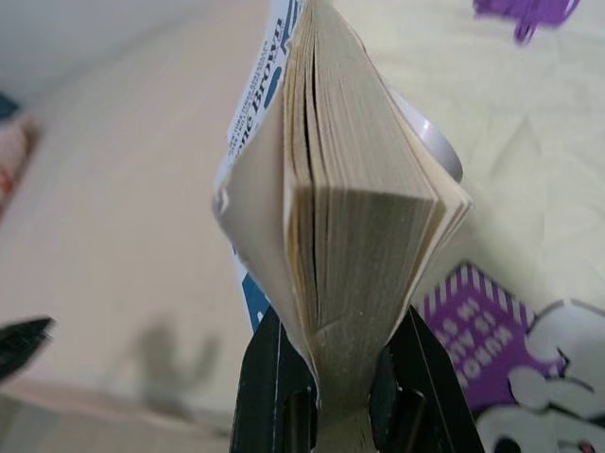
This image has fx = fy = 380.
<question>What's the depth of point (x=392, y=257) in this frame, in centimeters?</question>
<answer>Around 6.3 cm.</answer>
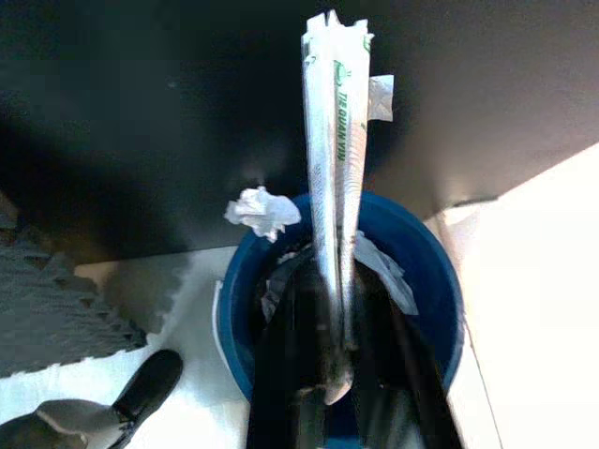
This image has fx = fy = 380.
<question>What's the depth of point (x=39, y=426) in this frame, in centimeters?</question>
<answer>Around 37.4 cm.</answer>
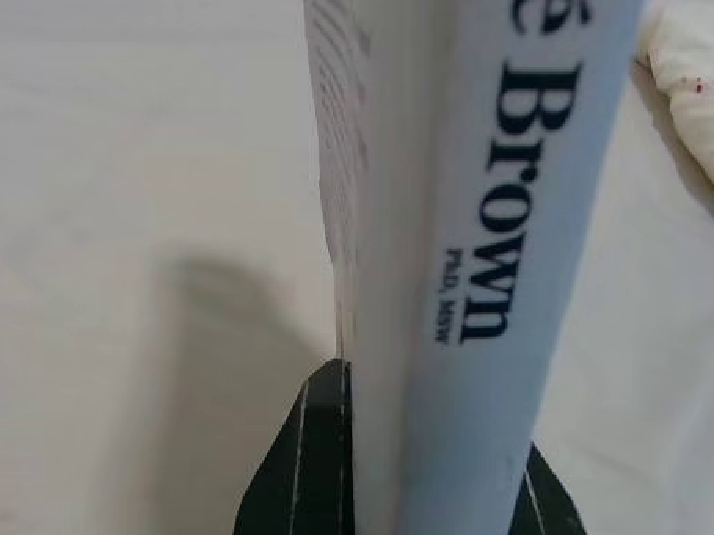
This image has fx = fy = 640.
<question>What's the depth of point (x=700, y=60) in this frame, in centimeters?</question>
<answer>Around 70.0 cm.</answer>
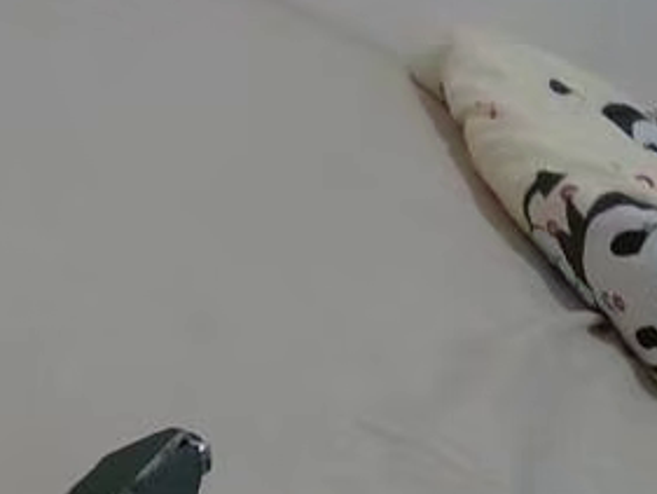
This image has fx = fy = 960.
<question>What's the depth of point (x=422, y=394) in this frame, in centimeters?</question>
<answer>Around 41.6 cm.</answer>
